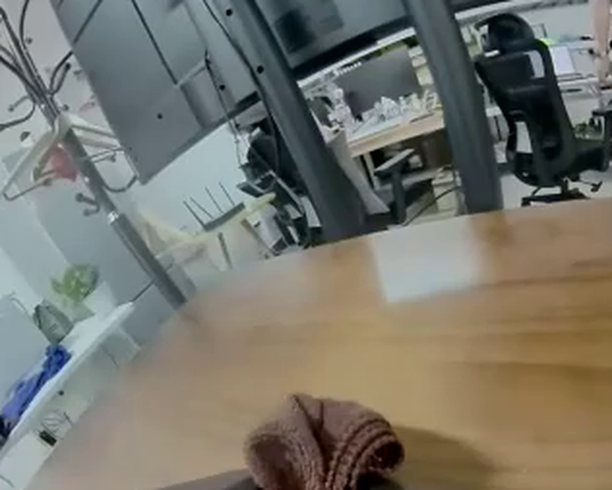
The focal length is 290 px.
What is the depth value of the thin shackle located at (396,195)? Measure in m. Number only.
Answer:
Thin shackle not visible.
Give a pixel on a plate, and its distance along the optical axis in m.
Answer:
Not visible.
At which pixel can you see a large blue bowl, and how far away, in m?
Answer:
Not visible.
